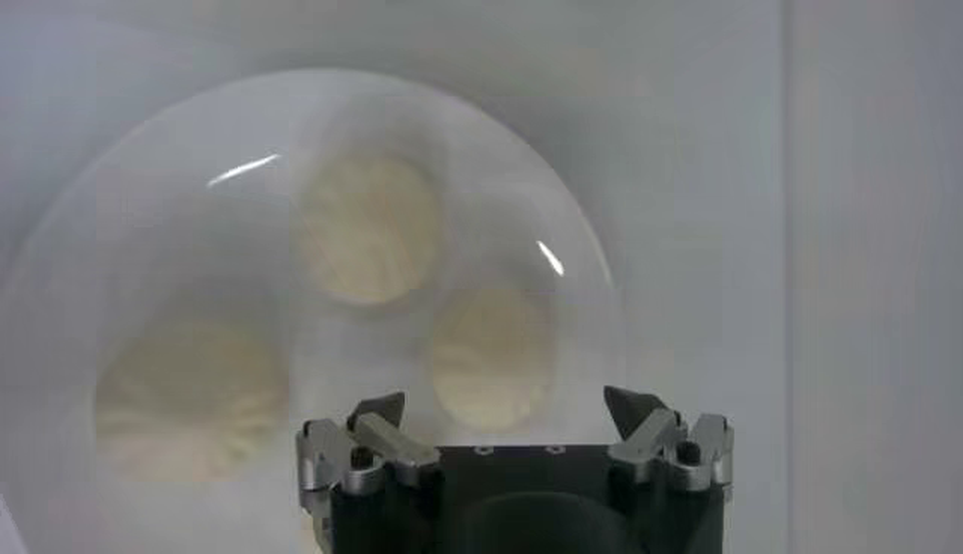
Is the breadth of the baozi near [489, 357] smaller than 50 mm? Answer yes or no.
no
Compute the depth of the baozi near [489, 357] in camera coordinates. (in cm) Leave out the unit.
30
